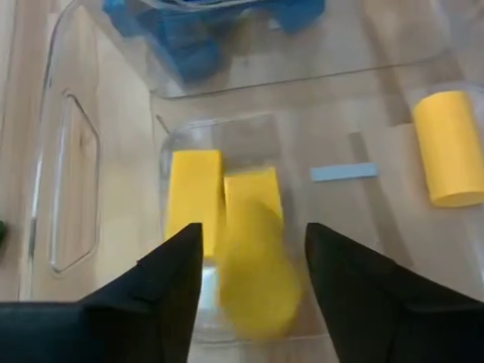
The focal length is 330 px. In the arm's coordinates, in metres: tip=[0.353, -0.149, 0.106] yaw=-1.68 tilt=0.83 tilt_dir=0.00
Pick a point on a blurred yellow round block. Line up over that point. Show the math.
Blurred yellow round block: pixel (256, 272)
Spot straight below the gripper: (257, 277)
Gap right in the picture ≈ 0.000 m
Gap up in the picture ≈ 0.002 m
Picture right, in the arm's axes = (cos(yaw), sin(yaw)) = (cos(-1.68), sin(-1.68)) = (-0.109, -0.994)
Picture up, in the arm's axes = (-sin(yaw), cos(yaw)) = (0.994, -0.109)
Move = gap right × picture right + gap up × picture up = 0.000 × (-0.109, -0.994) + 0.002 × (0.994, -0.109) = (0.002, 0.000) m
Goal = tip + move = (0.353, -0.149) + (0.002, 0.000) = (0.355, -0.149) m
Length of the move = √(0.002² + 0.000²) = 0.002 m
Lined up already (within 0.02 m)? 0.002 < 0.02, so yes
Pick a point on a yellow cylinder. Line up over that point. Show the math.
Yellow cylinder: pixel (451, 146)
Spot straight below the gripper: (257, 277)
Gap right in the picture ≈ 0.113 m
Gap up in the picture ≈ 0.070 m
Picture right, in the arm's axes = (cos(yaw), sin(yaw)) = (cos(-1.68), sin(-1.68)) = (-0.109, -0.994)
Picture up, in the arm's axes = (-sin(yaw), cos(yaw)) = (0.994, -0.109)
Move = gap right × picture right + gap up × picture up = 0.113 × (-0.109, -0.994) + 0.070 × (0.994, -0.109) = (0.057, -0.120) m
Goal = tip + move = (0.353, -0.149) + (0.057, -0.120) = (0.410, -0.269) m
Length of the move = √(0.057² + (-0.120)²) = 0.133 m
Lined up already (within 0.02 m)? 0.133 ≥ 0.02, so no
